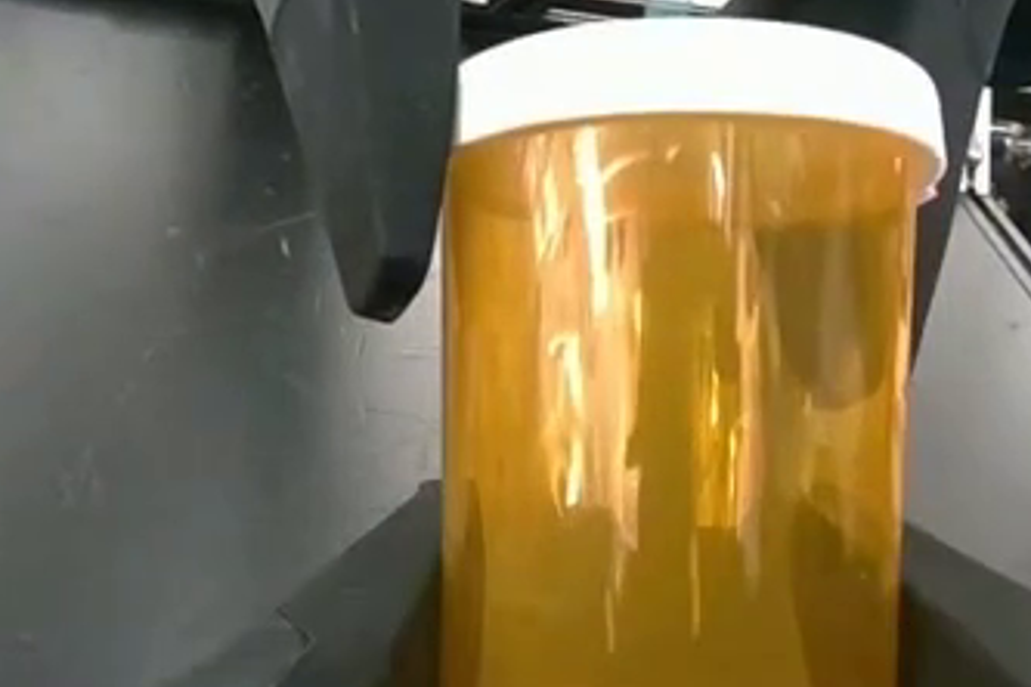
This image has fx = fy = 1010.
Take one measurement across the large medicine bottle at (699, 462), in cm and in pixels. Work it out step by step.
Physical size ≈ 3.7 cm
Endpoints: (443, 455), (901, 469)
Apparent size = √((901 - 443)² + (469 - 455)²) = 458 px
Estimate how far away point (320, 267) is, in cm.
34.8
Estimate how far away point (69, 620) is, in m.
0.222
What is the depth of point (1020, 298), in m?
0.410
